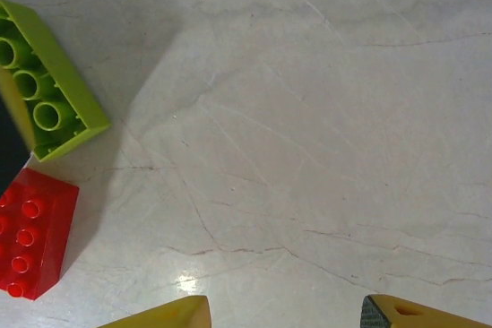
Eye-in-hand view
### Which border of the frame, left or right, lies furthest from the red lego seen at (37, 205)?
right

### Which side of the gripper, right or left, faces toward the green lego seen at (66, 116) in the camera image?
left

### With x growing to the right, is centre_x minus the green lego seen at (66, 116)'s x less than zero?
no

